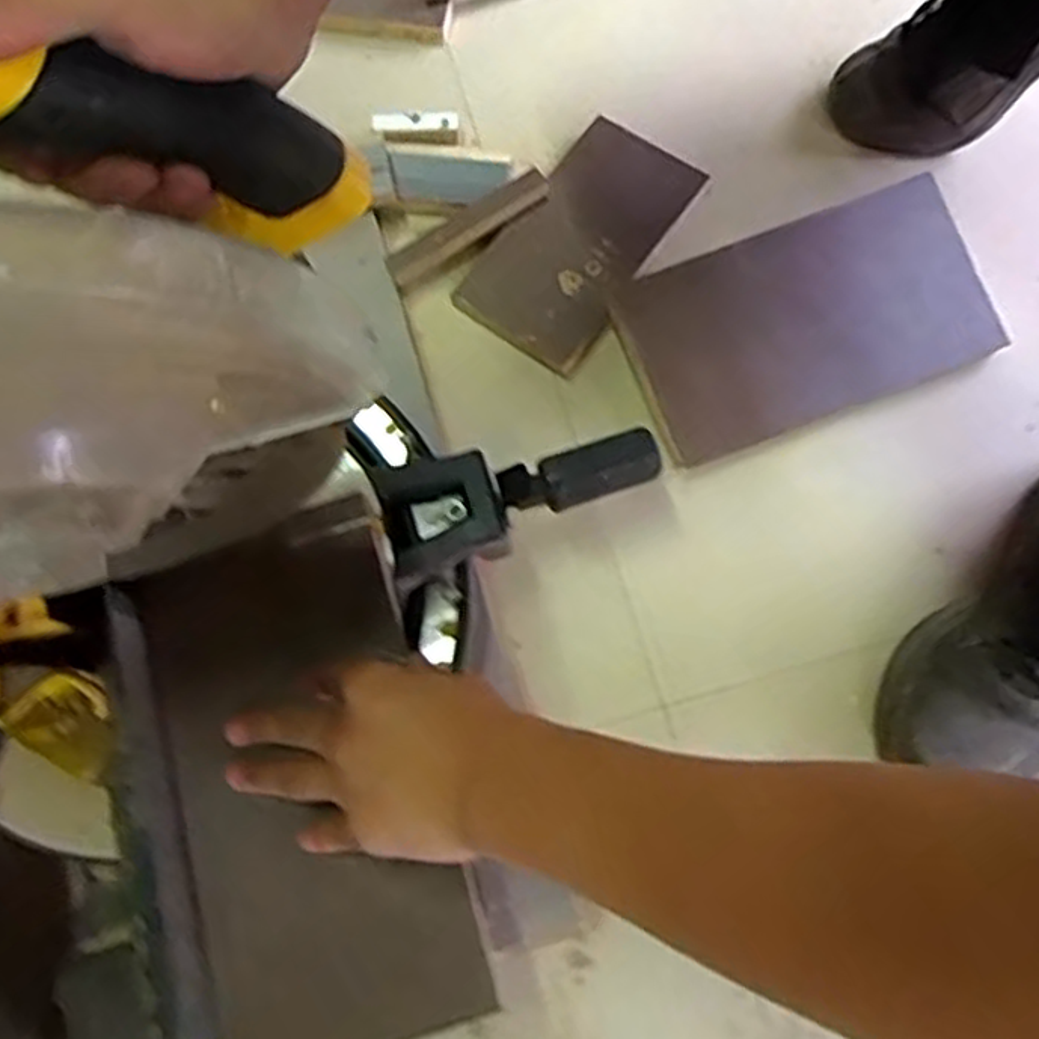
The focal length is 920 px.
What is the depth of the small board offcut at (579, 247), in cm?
71.5
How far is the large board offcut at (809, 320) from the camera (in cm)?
66.8
